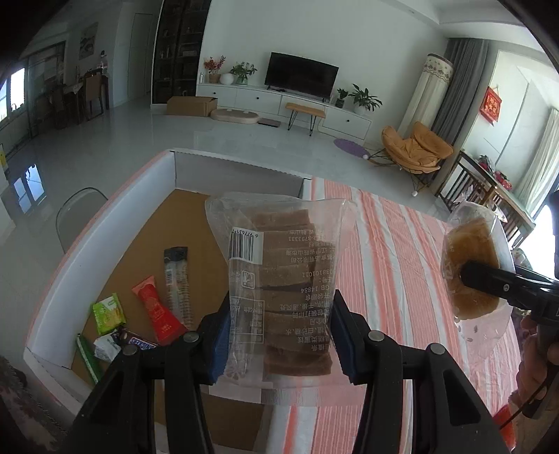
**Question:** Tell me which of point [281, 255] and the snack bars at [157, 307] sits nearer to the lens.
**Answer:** point [281, 255]

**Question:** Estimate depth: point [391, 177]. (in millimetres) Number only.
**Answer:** 2056

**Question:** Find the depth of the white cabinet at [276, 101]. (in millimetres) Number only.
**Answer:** 2236

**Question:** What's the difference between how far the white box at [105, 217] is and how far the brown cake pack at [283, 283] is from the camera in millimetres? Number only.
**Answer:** 126

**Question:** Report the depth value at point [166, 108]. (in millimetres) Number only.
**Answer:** 2239

